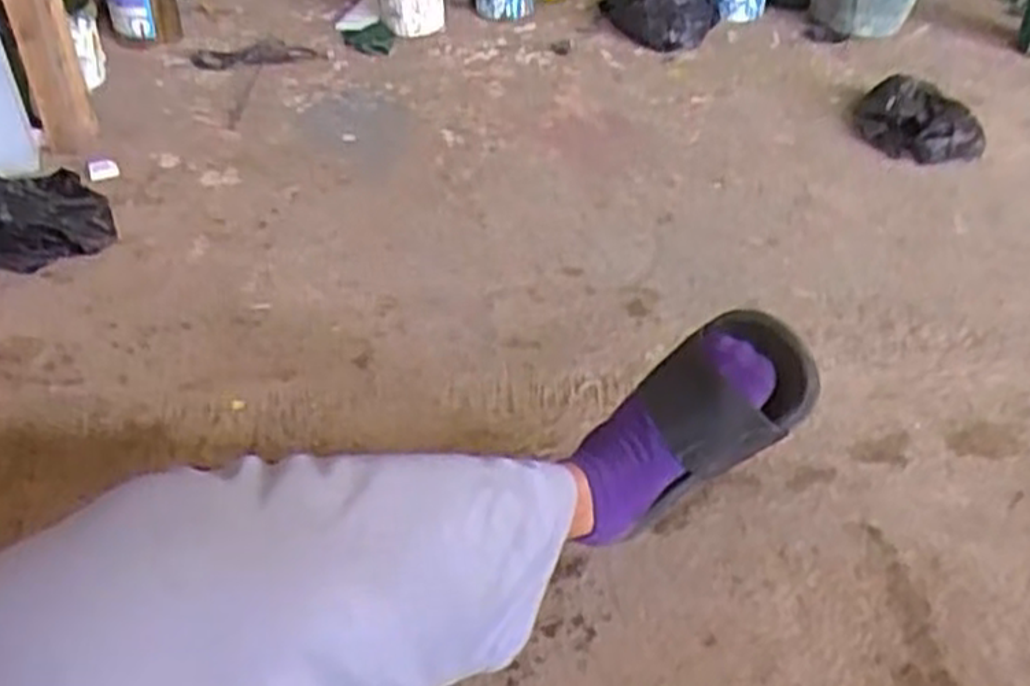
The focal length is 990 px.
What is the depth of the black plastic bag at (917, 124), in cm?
144.2
